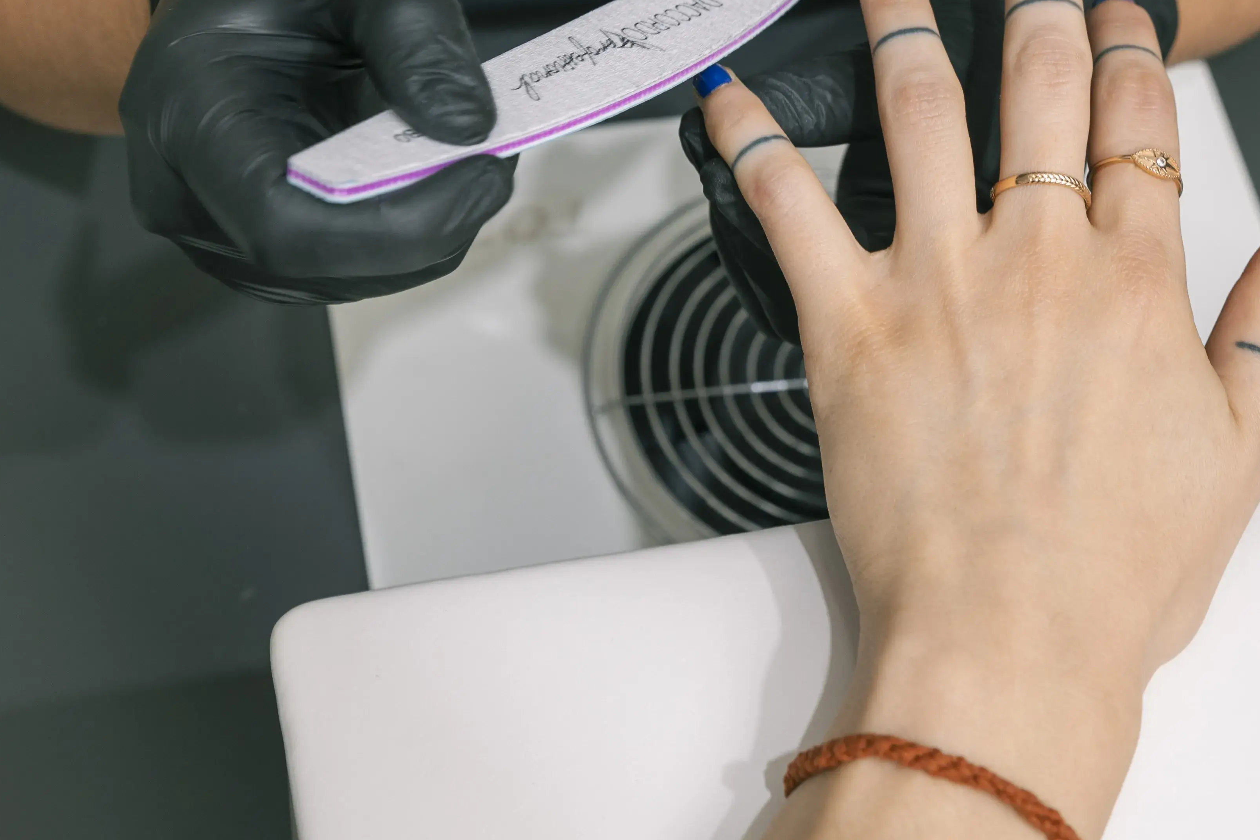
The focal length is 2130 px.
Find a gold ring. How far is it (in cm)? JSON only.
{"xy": [1044, 181], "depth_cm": 49.7}
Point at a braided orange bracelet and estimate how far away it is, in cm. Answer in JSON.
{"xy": [957, 778], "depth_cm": 41.8}
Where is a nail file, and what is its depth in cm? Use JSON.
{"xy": [587, 64], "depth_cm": 49.5}
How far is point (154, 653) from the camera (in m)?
0.585
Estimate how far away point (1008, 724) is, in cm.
42.5
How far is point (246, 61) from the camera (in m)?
0.502
